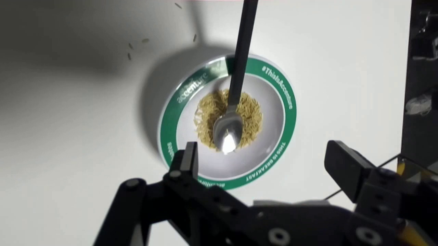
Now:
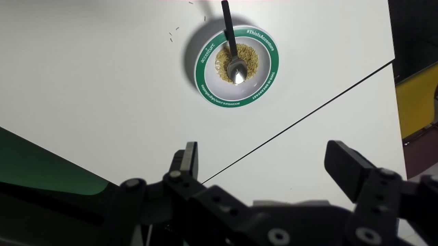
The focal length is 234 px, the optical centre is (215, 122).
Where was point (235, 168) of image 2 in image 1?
out of view
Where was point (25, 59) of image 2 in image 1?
out of view
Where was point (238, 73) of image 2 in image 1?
[227, 136]
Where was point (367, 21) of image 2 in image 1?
[384, 102]
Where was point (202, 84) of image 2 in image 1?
[169, 142]
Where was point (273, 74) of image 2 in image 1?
[282, 146]
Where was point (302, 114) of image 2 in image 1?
hidden
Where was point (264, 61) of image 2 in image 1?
[272, 123]
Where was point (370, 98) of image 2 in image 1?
hidden
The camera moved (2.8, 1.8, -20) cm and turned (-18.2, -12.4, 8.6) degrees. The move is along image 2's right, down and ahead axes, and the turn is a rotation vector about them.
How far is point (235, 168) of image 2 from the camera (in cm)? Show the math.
In image 1: out of view, so can't triangulate
Depth by eye ≈ 68.4 cm
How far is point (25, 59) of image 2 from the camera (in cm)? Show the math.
In image 1: out of view, so can't triangulate
Depth by eye ≈ 38.8 cm
